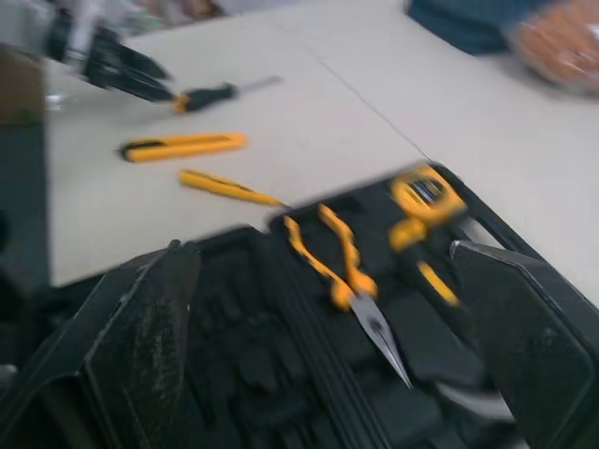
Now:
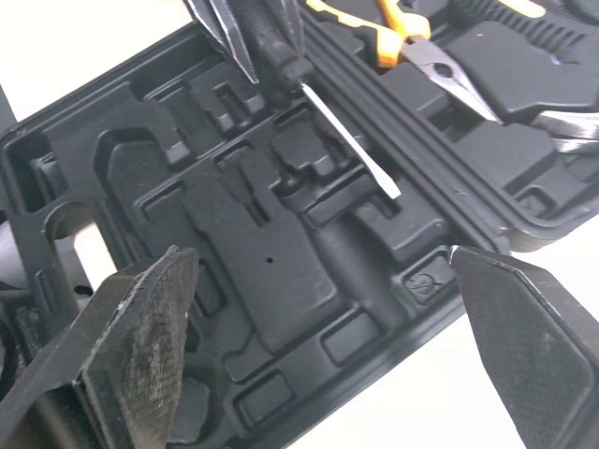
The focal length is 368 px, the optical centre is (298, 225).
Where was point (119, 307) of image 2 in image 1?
on the gripper
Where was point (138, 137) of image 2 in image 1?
hidden
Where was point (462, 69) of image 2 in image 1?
[390, 331]
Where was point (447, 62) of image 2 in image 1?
[381, 321]
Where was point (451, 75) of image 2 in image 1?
[381, 333]
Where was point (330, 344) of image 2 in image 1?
out of view
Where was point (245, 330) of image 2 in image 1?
out of view
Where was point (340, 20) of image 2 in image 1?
[312, 266]
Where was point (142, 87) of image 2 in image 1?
hidden
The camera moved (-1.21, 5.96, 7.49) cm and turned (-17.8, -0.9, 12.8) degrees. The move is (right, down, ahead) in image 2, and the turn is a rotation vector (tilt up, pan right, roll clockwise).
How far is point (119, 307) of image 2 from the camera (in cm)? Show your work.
Same point in image 1: it moves with the camera, so can't triangulate
Depth by eye ~ 6.3 cm
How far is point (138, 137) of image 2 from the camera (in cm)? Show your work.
Same point in image 1: hidden, so can't triangulate
Depth by eye ~ 22.0 cm
